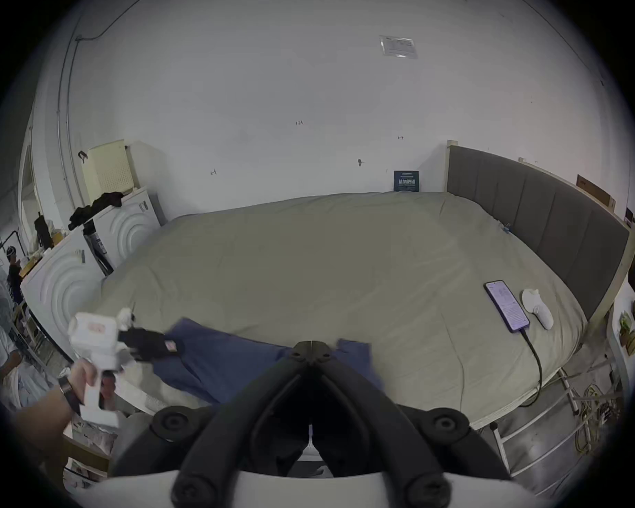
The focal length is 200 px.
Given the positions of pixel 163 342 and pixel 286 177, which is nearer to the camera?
pixel 163 342

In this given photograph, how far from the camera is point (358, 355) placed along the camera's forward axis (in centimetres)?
30.3

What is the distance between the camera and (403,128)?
96.4 cm

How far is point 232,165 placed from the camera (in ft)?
3.71

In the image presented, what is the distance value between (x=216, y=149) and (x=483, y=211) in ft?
5.12

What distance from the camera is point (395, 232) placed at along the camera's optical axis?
0.66 metres

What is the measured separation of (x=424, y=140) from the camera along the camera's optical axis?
984 millimetres

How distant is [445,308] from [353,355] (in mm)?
243

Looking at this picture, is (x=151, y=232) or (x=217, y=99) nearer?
(x=217, y=99)

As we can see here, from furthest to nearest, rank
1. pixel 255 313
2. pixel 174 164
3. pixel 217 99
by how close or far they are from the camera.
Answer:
pixel 174 164 → pixel 217 99 → pixel 255 313

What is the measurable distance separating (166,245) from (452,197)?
1576 mm

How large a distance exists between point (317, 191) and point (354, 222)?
551mm

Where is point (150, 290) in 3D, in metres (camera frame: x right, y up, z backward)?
(-0.604, -0.127, -0.530)

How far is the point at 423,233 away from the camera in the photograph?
2.074 ft

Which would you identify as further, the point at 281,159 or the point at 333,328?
the point at 281,159

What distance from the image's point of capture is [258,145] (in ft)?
3.48

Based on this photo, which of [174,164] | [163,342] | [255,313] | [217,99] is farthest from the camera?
[174,164]

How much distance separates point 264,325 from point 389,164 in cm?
115.3

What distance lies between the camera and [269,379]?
0.06 metres

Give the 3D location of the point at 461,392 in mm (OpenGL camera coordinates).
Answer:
(249, -234, -217)

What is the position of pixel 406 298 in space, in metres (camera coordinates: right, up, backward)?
(0.204, -0.101, -0.414)

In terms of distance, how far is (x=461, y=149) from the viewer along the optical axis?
814mm

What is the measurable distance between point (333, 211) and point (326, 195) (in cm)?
37.4
